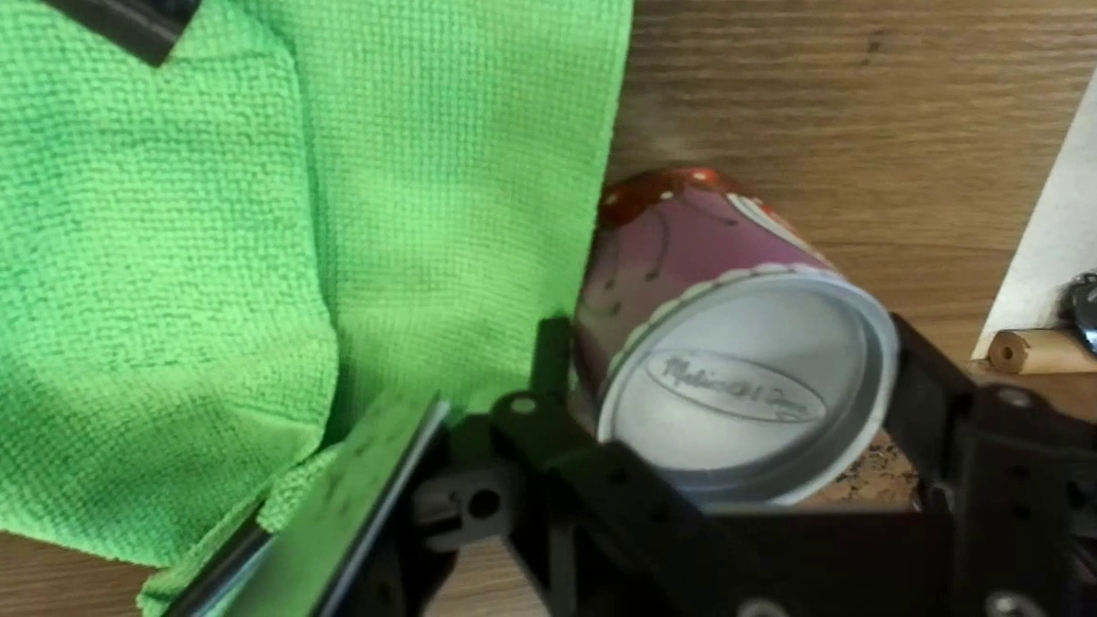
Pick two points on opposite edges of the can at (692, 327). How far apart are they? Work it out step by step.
Actual size ≈ 7.8 cm
Endpoints: (590, 259), (868, 444)
Size in the image = √((868 - 590)² + (444 - 259)²) = 334 px
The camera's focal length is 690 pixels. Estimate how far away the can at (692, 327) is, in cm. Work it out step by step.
Depth = focal length × actual size / size in the image = 690 × 7.8 / 334 = 16.1 cm
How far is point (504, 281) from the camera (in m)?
0.178
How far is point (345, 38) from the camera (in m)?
0.141
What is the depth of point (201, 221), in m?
0.147
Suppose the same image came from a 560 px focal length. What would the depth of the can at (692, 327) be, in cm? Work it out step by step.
Depth = focal length × actual size / size in the image = 560 × 7.8 / 334 = 13.1 cm
